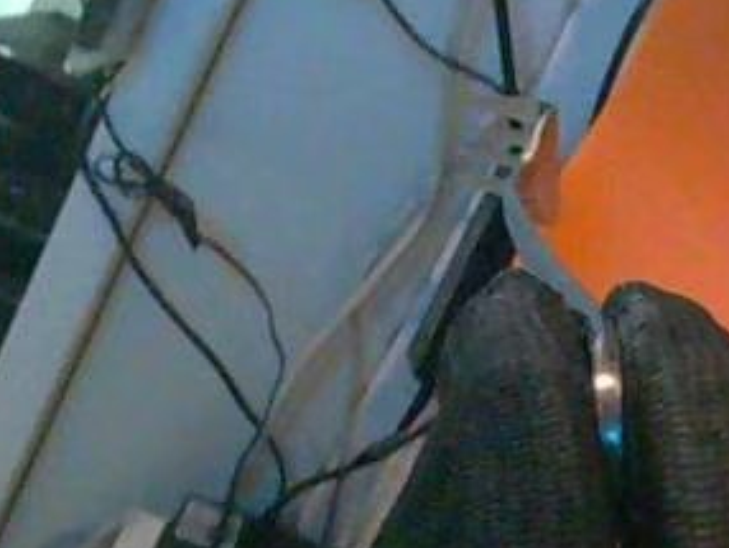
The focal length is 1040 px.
Q: How much is the distance from the point at x=123, y=274 to the point at x=590, y=470 in centimeters?
A: ~55.2 centimeters
Q: Which has the larger depth value, the point at x=123, y=274 or the point at x=569, y=375?
A: The point at x=123, y=274, it's more distant.
Q: I'm trying to figure out how much farther back the point at x=727, y=52 is than the point at x=508, y=442. Any idea in centimeters?
A: 18.3 centimeters.
Q: Give the depth of the point at x=93, y=347 relative to the camera. [centimeters]
A: Roughly 62.3 centimeters.
Q: what is distance between the point at x=727, y=52 and the point at x=462, y=511
[centimeters]
A: Around 21.7 centimeters.
